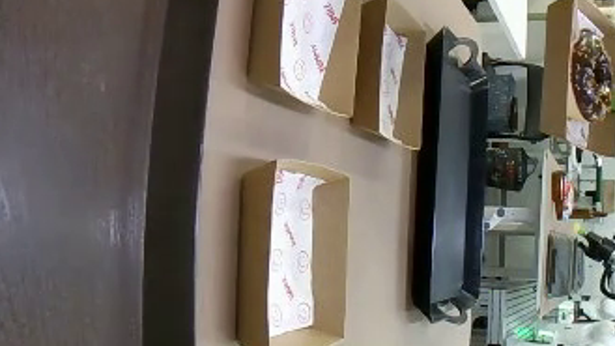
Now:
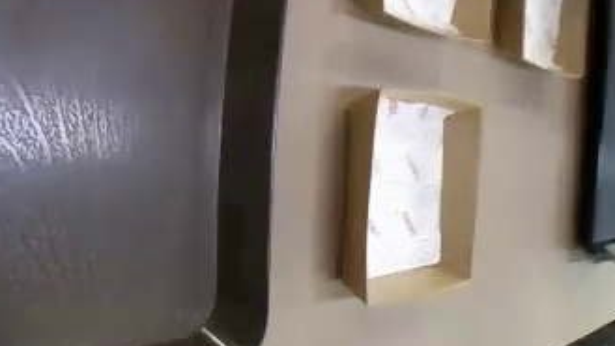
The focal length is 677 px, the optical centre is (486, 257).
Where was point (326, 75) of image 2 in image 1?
[228, 147]
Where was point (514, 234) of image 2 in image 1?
[368, 298]
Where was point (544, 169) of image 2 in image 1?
[388, 236]
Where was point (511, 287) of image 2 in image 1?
out of view
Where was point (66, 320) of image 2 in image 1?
out of view
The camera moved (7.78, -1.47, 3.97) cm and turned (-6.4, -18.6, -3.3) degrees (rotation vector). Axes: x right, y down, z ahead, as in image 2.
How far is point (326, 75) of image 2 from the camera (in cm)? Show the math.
In image 1: (228, 147)
Lens distortion: too large to triangulate
Depth ≈ 41.5 cm
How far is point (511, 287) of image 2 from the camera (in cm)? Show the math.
In image 1: out of view, so can't triangulate
Depth ≈ 67.4 cm
